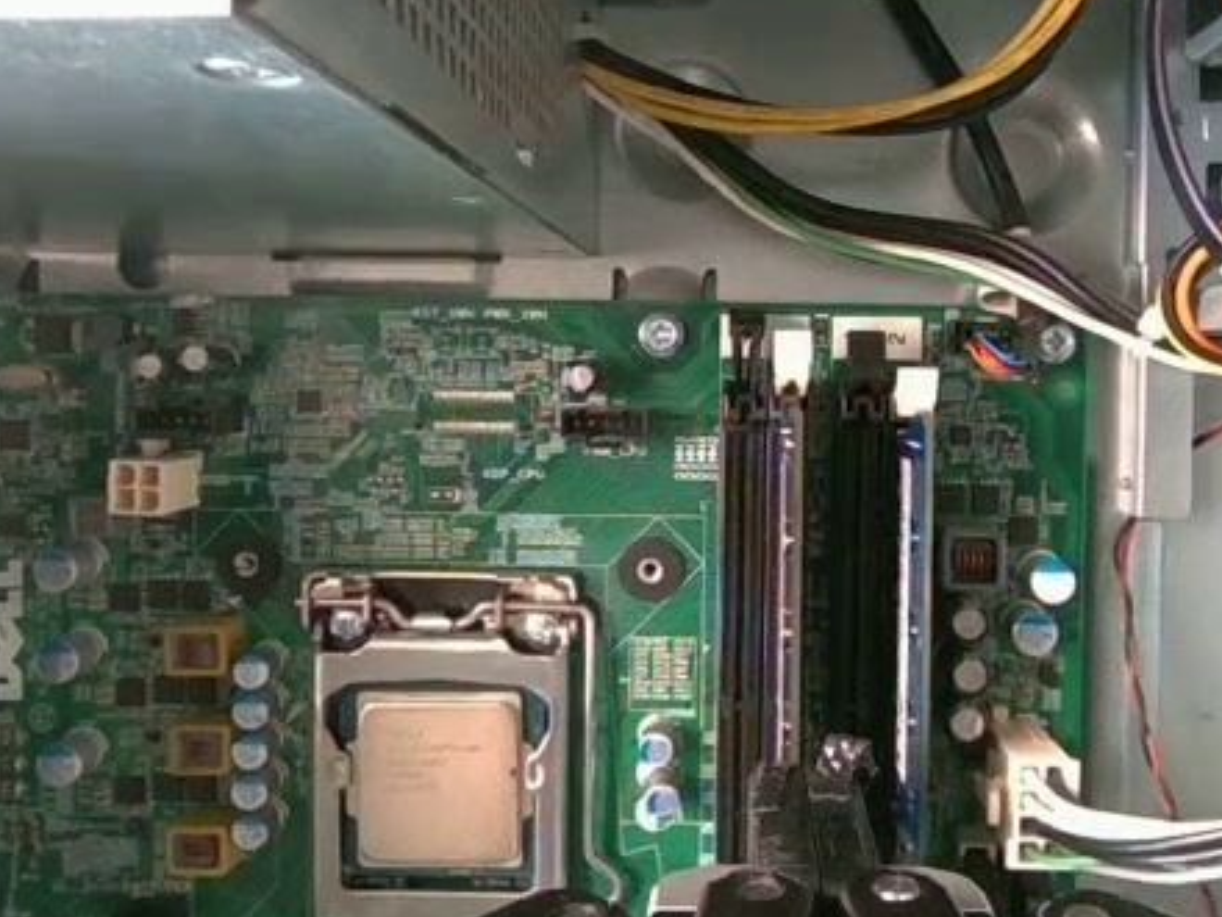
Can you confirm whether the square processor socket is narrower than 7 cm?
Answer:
yes
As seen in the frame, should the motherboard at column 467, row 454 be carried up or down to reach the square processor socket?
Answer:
down
